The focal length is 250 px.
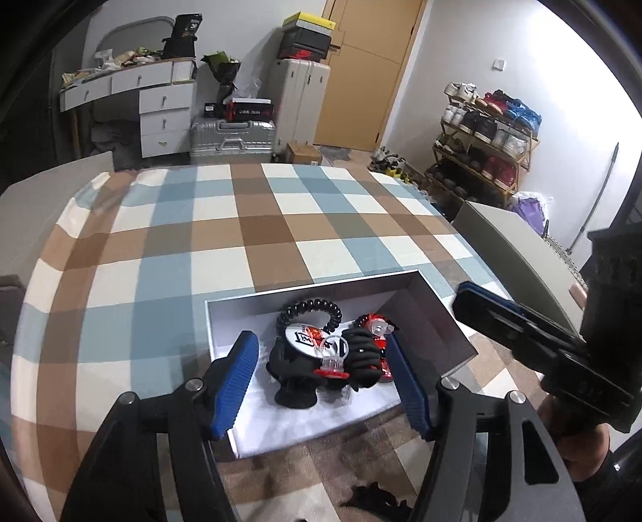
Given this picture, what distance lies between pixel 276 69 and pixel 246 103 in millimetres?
546

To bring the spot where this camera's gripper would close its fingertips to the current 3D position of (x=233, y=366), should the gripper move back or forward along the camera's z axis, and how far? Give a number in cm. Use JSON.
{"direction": "back", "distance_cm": 4.5}

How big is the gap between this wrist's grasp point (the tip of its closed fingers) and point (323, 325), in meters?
0.071

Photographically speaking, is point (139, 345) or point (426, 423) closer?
point (426, 423)

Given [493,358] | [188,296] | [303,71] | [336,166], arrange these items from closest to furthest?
[188,296] → [493,358] → [303,71] → [336,166]

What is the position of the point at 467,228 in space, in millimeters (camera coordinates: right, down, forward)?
(327, -103, 480)

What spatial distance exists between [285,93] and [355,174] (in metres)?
1.125

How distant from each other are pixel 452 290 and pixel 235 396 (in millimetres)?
314

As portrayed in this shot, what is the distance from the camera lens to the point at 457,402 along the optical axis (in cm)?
6.2

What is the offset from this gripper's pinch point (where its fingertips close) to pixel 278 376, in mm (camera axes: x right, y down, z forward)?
(-29, 33, 24)

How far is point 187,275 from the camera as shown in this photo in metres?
0.229

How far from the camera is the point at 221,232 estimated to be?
28.7cm

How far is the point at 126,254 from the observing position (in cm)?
22.3

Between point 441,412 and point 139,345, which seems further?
point 139,345

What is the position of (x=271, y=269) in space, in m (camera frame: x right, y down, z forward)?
(-0.054, -0.005, 0.262)

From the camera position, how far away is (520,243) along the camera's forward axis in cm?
41.1

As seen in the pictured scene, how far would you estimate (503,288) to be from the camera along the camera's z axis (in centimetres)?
35.1

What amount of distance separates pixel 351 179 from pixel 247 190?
0.751ft

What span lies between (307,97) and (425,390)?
1.639 m

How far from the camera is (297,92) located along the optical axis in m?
1.201

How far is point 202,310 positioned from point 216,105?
4.592 ft

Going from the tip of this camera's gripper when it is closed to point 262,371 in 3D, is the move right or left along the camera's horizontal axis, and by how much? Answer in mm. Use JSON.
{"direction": "left", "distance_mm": 47}

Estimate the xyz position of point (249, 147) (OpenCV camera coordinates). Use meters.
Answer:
(-0.395, -0.697, 1.190)

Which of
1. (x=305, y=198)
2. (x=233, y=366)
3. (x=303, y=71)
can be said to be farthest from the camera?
(x=303, y=71)

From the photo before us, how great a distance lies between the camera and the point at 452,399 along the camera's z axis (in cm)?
6.4

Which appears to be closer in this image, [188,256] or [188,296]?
[188,296]

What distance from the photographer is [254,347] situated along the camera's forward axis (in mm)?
110
